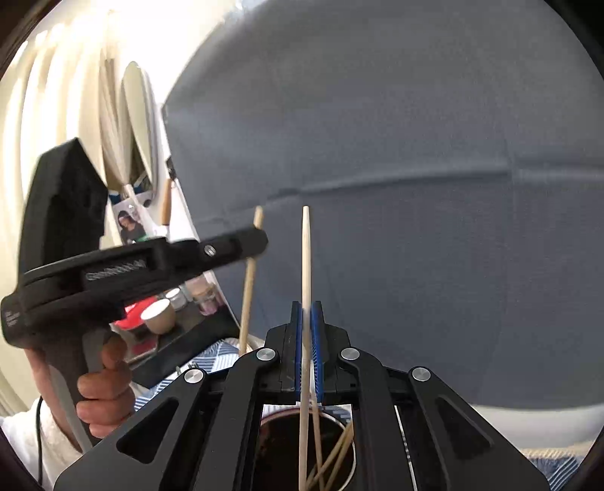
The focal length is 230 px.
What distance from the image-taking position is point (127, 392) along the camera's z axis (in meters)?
0.10

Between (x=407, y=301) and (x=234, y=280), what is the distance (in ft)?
1.22

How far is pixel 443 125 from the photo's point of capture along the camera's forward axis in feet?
0.43

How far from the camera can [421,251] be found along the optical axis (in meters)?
0.19

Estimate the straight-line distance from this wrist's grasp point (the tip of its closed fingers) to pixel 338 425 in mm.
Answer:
112

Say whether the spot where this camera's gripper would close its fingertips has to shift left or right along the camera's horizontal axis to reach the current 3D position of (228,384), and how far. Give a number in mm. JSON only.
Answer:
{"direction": "left", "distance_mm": 24}

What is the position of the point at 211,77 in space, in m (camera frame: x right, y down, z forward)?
(-0.138, -0.269, 0.264)

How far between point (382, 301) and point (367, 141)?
16.8 centimetres

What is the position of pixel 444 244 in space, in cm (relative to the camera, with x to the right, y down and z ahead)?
(12.3, -0.6, 17.2)

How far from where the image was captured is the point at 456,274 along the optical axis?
0.568 feet

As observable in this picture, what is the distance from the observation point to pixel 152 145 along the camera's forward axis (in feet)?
1.64

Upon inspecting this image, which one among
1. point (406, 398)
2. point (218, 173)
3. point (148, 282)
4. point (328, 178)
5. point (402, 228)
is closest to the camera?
point (406, 398)

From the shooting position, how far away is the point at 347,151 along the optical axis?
0.642ft

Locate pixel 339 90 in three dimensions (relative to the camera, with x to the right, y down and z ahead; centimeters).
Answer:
(3.4, -14.5, 17.2)

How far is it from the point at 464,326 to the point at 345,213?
17.1cm

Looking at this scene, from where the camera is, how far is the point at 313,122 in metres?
0.20

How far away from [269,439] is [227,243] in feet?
0.62

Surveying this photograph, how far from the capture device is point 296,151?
0.762ft

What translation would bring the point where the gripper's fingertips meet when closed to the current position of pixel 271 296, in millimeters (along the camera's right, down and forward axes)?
(-53, 42, 273)

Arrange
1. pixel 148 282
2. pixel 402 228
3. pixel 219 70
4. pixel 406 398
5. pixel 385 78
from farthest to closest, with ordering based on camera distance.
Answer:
pixel 219 70
pixel 402 228
pixel 385 78
pixel 148 282
pixel 406 398

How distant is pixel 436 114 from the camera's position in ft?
0.43

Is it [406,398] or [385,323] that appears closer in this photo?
[406,398]

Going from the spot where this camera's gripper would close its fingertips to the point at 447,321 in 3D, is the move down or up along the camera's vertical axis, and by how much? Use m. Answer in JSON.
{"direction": "down", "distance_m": 0.036}

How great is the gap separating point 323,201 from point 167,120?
46.3 centimetres

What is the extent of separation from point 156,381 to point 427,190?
2.194 ft

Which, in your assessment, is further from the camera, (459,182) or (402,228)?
(402,228)

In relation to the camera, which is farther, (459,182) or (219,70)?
(219,70)
